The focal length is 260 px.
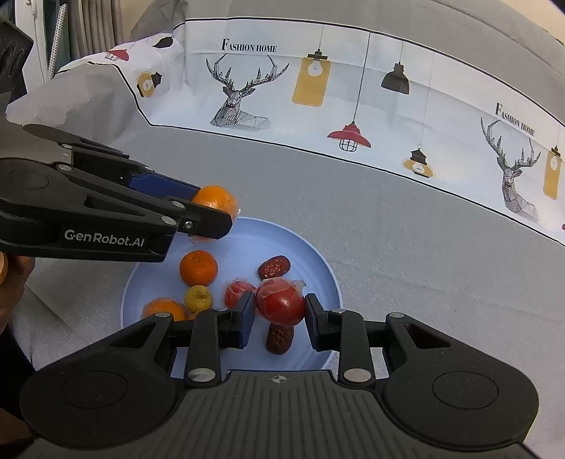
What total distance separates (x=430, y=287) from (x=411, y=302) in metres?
0.04

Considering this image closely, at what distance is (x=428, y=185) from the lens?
15.60 inches

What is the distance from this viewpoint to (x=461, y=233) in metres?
0.33

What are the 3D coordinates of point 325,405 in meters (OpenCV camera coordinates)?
(0.010, 0.036, 0.047)

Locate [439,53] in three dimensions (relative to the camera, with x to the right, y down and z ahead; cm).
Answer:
(32.2, -37.1, 36.2)

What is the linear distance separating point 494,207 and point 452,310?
28.7 cm

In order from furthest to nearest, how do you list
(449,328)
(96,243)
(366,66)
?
(366,66)
(449,328)
(96,243)

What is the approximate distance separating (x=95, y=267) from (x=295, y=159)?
33.2 cm

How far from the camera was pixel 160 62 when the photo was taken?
45.5cm

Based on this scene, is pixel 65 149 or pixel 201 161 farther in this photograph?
pixel 201 161

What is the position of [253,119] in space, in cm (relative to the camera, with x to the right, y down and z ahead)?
(-5.3, -23.3, 48.5)

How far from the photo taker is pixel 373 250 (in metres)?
0.30

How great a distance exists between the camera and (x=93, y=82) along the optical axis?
329mm

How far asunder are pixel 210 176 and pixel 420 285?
318mm

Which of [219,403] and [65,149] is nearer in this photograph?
[219,403]

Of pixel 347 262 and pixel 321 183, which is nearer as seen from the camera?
pixel 347 262

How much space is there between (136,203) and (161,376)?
0.267ft

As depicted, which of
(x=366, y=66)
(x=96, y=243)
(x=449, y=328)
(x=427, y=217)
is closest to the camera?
(x=96, y=243)

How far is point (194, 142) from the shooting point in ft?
1.44

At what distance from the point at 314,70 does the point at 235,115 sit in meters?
0.19

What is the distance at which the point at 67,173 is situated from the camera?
89 mm

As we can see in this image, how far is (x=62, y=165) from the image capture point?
9.4cm

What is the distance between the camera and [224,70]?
1.646 feet
